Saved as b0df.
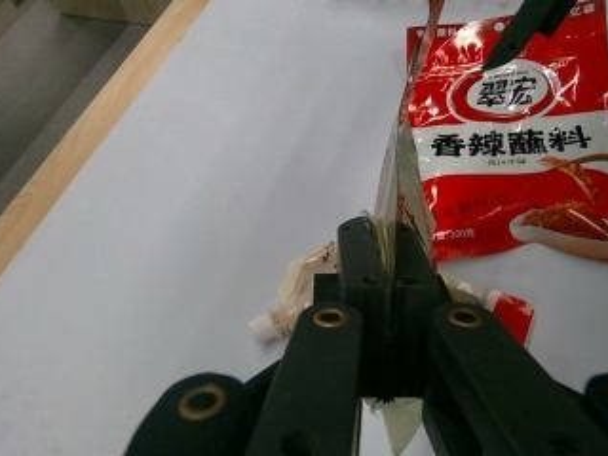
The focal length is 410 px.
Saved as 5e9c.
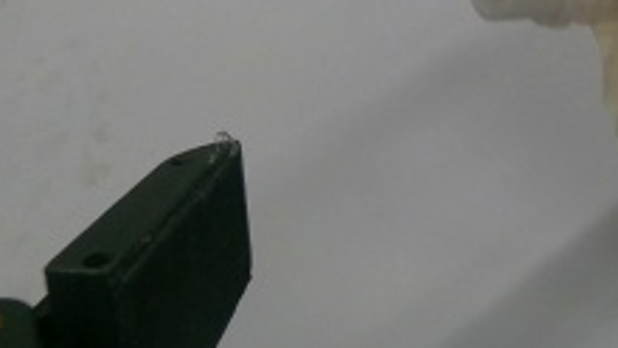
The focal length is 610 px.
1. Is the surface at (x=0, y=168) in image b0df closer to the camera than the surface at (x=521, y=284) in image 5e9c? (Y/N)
N
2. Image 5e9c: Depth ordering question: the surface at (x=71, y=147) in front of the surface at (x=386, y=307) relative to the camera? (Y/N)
N
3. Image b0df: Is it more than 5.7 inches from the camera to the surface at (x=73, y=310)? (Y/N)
Y
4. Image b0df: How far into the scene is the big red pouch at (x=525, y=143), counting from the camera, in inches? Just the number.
11.7
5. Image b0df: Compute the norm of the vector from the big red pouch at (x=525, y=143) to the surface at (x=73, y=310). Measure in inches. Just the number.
15.2
